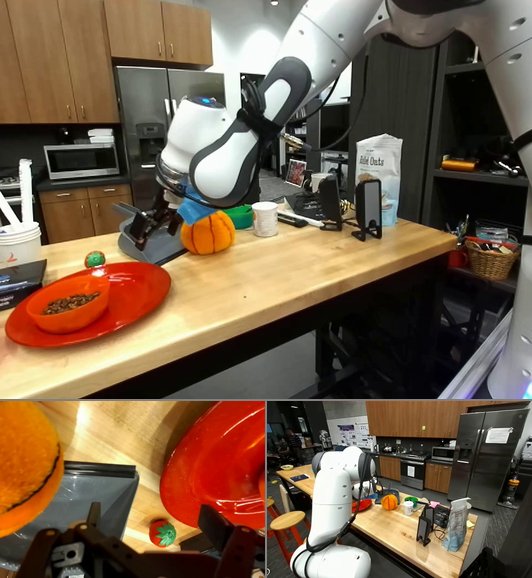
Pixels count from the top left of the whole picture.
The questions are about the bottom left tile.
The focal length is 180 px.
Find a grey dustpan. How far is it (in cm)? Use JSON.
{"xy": [83, 495], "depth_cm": 24.7}
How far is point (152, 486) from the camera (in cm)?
24.2
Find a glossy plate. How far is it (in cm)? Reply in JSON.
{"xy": [208, 467], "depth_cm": 20.6}
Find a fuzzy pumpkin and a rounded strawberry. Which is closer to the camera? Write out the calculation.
Fuzzy pumpkin: at (9, 465), depth: about 10.9 cm
Rounded strawberry: at (162, 534), depth: about 28.3 cm
Comparison: 10.9 < 28.3
Answer: fuzzy pumpkin
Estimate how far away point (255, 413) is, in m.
0.154
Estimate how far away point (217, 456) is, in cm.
19.4
